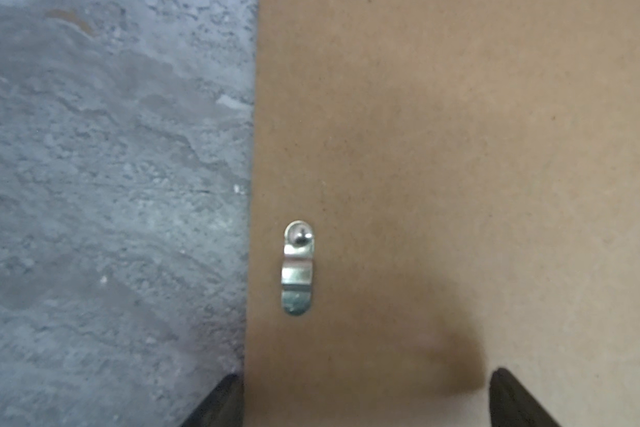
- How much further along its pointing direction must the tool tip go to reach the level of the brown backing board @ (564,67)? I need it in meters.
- Something like 0.039 m.
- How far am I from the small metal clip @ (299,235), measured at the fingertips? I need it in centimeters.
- approx 4.3 cm
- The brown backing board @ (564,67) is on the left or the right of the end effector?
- I'd say right.
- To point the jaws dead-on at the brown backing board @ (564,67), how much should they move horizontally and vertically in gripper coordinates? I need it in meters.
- It's 0.057 m right and 0.073 m up.
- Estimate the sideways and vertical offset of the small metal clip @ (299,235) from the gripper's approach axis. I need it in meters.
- Move the gripper 0.017 m left and 0.035 m up.
